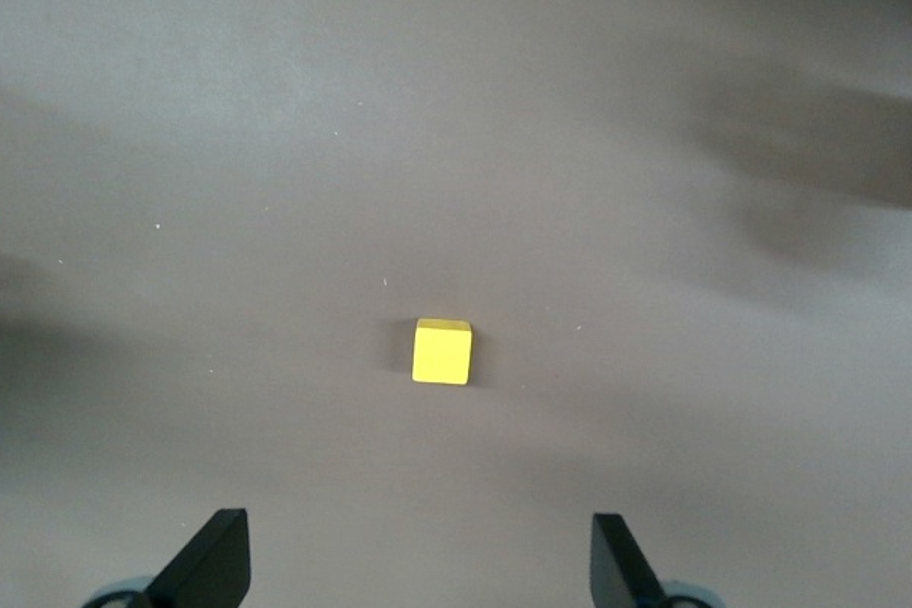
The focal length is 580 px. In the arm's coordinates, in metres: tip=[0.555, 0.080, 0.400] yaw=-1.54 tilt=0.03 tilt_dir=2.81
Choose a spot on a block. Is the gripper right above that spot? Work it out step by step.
Block: at (444, 349)
Where the gripper would land: (453, 316)
Offset right in the picture: about -0.008 m
Offset up in the picture: about -0.024 m
Picture right, in the arm's axes = (cos(yaw), sin(yaw)) = (cos(-1.54), sin(-1.54)) = (0.031, -1.000)
Picture up, in the arm's axes = (-sin(yaw), cos(yaw)) = (1.000, 0.031)
Move = offset right * picture right + offset up * picture up = -0.008 * (0.031, -1.000) + (-0.024) * (1.000, 0.031) = (-0.024, 0.007) m
Goal = tip + move = (0.555, 0.080) + (-0.024, 0.007) = (0.531, 0.087) m
Distance to move = sqrt((-0.024)^2 + 0.007^2) = 0.025 m
Lined up (within 0.02 m)? 0.025 >= 0.02, so no
